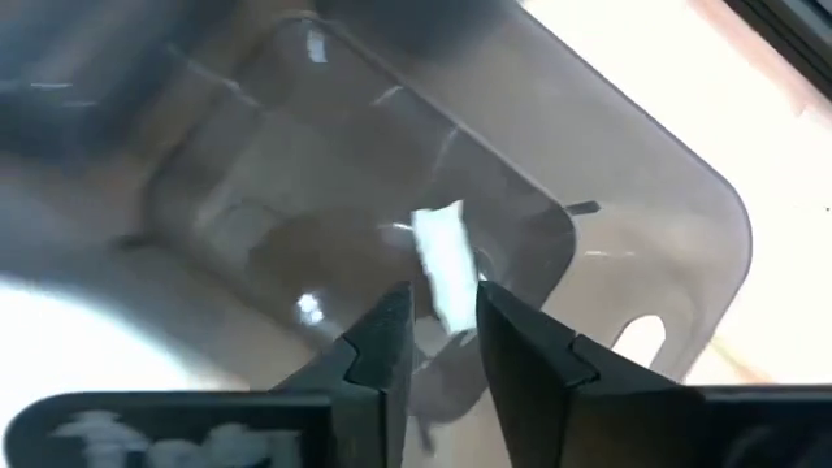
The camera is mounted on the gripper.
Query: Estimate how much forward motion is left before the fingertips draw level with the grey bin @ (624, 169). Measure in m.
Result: About 0.112 meters.
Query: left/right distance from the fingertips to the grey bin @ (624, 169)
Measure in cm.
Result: It's 9.4 centimeters right.
